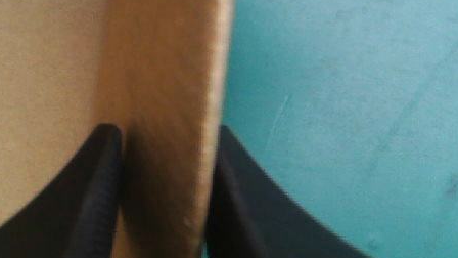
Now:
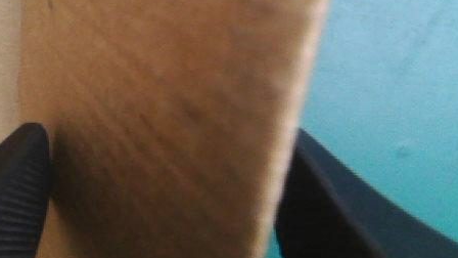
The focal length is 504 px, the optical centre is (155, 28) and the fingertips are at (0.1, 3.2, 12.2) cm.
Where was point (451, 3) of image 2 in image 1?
[406, 116]
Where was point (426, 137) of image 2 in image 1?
[394, 232]
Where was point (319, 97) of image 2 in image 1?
[298, 191]
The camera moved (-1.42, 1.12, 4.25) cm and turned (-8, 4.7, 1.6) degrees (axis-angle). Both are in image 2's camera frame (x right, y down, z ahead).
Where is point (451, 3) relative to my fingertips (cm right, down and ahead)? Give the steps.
In image 1: (406, 116)
Lens distortion: small
Without the rotation = (406, 116) rotated by (8, -4.7, -1.6) degrees = (355, 37)
Parallax in x = 355 - 451 = -96 px
Pixels from centre = 355 - 155 = 200 px
Depth = (focal length × move right - pixels from centre × move ahead) / parallax = (504 × (-1.42) - 200 × 4.25) / (-96) = (-715.68 - 850) / (-96) = -1565.68 / (-96) = 16.3 cm
Right of the camera = (x - centre x) × depth / focal length = (451 - 155) × 16.3 / 504 = 9.6 cm
Down from the camera = (y - centre y) × depth / focal length = (3 - 28) × 16.3 / 504 = -0.8 cm
From the fingertips = (right, down, depth) - fingertips = (9.6, -0.8, 16.3) - (0.1, 3.2, 12.2) = (9.5, -4.0, 4.1) cm
Between the fingers? no
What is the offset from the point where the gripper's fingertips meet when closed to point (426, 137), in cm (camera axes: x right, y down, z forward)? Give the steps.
In image 1: (394, 232)
Lens distortion: small
Without the rotation = (394, 232) rotated by (8, -4.7, -1.6) degrees = (340, 143)
Parallax in x = 340 - 426 = -86 px
Pixels from centre = 340 - 155 = 185 px
Depth = (focal length × move right - pixels from centre × move ahead) / parallax = (504 × (-1.42) - 185 × 4.25) / (-86) = (-715.68 - 786.25) / (-86) = -1501.93 / (-86) = 17.5 cm
Right of the camera ≈ 9.3 cm
Down from the camera ≈ 3.7 cm
From the fingertips = (right, down, depth) - fingertips = (9.3, 3.7, 17.5) - (0.1, 3.2, 12.2) = (9.2, 0.5, 5.3) cm
Between the fingers? no
